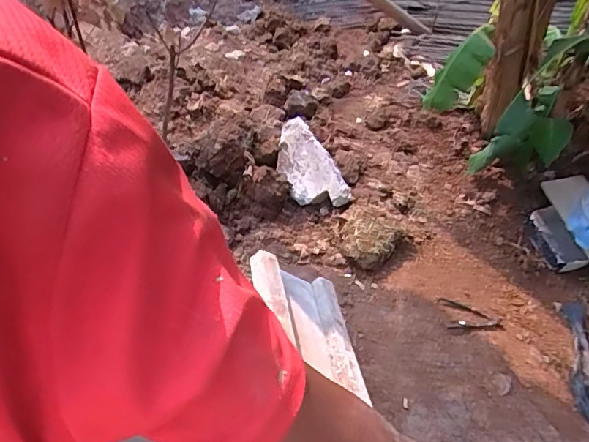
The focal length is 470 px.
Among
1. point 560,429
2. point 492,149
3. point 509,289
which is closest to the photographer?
point 560,429

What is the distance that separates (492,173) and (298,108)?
2.921 feet

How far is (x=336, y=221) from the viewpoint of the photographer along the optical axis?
172.6 cm

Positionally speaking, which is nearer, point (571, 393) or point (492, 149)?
point (571, 393)

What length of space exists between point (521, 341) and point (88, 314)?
1642 mm

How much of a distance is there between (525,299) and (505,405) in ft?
1.492

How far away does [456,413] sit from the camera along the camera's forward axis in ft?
4.439

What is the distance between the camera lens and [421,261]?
1.722 m

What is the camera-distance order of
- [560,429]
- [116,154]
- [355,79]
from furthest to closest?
[355,79], [560,429], [116,154]

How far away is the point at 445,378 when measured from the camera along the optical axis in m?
1.400

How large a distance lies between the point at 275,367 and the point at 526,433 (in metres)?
1.371

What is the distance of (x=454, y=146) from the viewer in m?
2.089

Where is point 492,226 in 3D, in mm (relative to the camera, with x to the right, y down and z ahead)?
(796, 22, 1887)

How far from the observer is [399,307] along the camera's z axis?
1.557m

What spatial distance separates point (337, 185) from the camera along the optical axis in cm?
177.6

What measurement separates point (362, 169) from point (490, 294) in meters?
0.696

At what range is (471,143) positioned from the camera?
207.7 centimetres

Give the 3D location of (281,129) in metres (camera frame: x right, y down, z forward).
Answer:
(-0.054, -0.375, 1.915)

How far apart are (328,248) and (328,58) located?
4.692ft

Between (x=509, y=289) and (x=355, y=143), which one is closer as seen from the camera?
(x=509, y=289)

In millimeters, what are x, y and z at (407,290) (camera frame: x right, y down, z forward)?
(387, 240, 1615)

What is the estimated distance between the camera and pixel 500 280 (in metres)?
1.721
